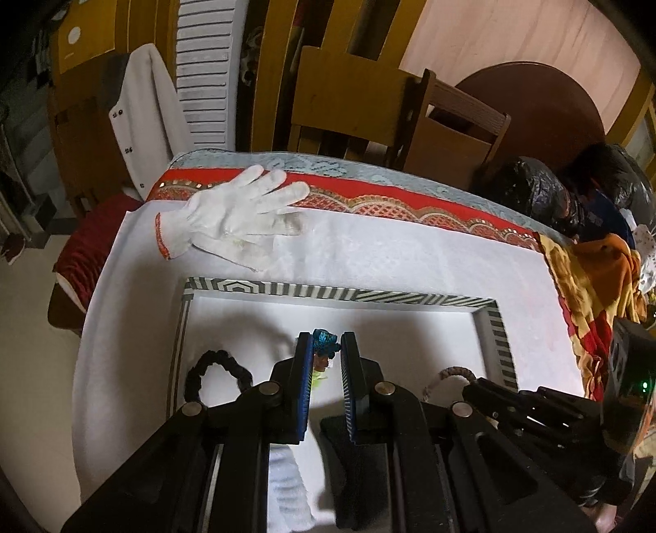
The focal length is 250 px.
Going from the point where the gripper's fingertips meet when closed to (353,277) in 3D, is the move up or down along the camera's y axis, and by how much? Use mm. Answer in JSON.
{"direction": "up", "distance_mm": 32}

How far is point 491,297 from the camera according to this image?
31.2 centimetres

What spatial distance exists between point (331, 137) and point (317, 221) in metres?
0.651

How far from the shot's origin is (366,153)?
34.29 inches

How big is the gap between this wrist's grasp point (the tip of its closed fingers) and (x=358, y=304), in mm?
113

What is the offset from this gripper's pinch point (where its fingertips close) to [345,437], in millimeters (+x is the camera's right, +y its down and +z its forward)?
(13, 86, 29)

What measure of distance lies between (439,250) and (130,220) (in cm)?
42.9

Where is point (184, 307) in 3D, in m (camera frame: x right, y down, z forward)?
(-0.118, 0.026, 0.181)

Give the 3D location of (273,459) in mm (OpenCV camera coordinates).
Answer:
(-38, 126, 136)

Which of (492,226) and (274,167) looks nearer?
(274,167)

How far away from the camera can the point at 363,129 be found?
70.7cm

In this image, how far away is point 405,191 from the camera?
0.386 metres

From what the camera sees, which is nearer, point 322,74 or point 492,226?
point 492,226

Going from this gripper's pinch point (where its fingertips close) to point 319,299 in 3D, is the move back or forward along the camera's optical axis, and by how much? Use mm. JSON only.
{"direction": "forward", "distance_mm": 97}

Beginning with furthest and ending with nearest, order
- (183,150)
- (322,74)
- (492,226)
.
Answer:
(183,150) > (322,74) > (492,226)

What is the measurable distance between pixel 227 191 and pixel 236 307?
0.152 meters

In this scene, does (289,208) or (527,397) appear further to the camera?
(289,208)

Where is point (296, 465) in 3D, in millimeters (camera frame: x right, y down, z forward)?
(-23, 135, 141)

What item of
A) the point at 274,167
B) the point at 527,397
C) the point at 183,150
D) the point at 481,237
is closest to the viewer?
the point at 527,397

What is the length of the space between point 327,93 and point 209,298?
0.692 m

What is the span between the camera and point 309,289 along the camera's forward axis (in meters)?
0.214

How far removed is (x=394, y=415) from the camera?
0.203 feet

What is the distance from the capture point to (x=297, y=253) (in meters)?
0.272

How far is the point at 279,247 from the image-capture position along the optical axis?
0.270 m

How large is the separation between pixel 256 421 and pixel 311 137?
0.883 metres

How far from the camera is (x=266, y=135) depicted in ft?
2.549

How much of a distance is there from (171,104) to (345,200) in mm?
595
